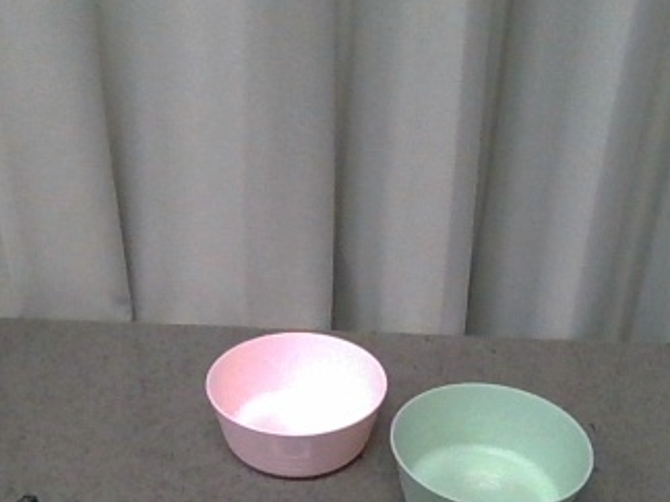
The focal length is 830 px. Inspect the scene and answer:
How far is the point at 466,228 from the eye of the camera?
26.05 inches

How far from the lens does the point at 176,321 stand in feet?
2.351

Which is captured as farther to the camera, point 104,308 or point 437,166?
point 104,308

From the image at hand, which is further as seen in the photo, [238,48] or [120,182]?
[120,182]

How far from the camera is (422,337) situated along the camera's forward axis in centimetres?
68.9

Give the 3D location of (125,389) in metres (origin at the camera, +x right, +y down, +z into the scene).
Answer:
(-0.158, 0.104, 0.606)

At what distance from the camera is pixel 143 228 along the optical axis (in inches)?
26.83

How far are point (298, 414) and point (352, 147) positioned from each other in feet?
0.702

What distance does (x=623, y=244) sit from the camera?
69.8 centimetres

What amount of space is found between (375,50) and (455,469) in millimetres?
307

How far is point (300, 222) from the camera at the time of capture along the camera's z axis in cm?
65.2

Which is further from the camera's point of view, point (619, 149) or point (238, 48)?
point (619, 149)

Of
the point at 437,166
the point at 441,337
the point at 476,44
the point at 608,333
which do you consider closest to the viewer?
the point at 476,44

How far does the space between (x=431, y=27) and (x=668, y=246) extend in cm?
28.9

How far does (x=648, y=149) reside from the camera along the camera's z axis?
667mm

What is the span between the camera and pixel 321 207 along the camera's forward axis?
2.155 feet

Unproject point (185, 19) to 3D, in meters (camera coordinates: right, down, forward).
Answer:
(-0.106, -0.162, 0.594)

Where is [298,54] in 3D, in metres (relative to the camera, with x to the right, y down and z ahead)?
(-0.026, -0.137, 0.595)

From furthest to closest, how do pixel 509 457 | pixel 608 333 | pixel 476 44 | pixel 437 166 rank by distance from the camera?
pixel 608 333 → pixel 437 166 → pixel 476 44 → pixel 509 457

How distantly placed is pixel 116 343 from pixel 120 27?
0.804ft

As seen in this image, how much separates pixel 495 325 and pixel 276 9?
1.076 feet

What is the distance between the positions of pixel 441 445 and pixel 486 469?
0.033 m

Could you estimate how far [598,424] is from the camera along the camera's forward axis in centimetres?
58.4
